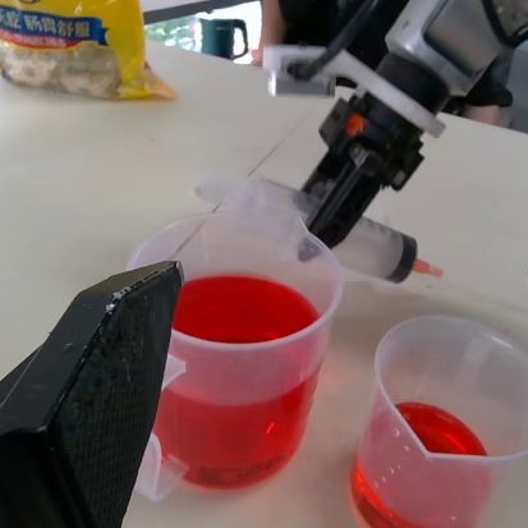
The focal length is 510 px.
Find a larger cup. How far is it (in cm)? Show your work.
Position in the image: (454, 380)
Edge pixels: (360, 512), (506, 339)
Size in the image = √((506 - 360)² + (512 - 339)²) = 226 px
True size ≈ 10.5 cm
Depth = focal length × true size / size in the image = 510 × 10.5 / 226 = 23.7 cm
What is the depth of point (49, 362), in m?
0.063
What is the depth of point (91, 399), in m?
0.063
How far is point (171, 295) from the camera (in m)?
0.095
